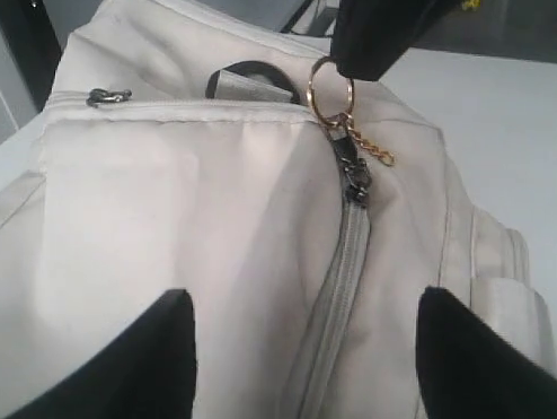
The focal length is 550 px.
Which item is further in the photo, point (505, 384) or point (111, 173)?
point (111, 173)

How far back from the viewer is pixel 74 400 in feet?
0.26

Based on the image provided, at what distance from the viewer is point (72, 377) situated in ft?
0.28

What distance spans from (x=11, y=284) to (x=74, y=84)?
0.10 m

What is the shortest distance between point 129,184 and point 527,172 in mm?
372

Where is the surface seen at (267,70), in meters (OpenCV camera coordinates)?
(-0.006, -0.073, 0.287)

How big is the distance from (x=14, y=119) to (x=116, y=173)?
3.085 feet

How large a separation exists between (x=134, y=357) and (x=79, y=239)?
180 millimetres

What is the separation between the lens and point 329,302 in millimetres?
206

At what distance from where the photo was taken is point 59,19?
106.3 centimetres

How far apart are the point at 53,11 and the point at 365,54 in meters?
0.99

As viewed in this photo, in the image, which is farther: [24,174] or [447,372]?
[24,174]

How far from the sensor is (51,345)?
245 millimetres

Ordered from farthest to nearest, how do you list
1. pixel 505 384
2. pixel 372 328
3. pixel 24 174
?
pixel 24 174 → pixel 372 328 → pixel 505 384

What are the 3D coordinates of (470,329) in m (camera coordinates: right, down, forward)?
(0.033, 0.021, 0.097)

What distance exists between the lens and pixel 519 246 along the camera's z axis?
24.2 centimetres

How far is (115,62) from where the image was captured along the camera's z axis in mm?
287

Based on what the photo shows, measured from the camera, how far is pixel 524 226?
1.415ft

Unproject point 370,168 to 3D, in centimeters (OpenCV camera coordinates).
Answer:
(4.1, -1.8, 24.5)

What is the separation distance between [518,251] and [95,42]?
0.766 feet

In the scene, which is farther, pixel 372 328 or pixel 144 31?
pixel 144 31

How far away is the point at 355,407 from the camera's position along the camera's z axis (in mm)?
191

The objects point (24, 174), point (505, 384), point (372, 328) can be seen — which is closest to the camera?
point (505, 384)
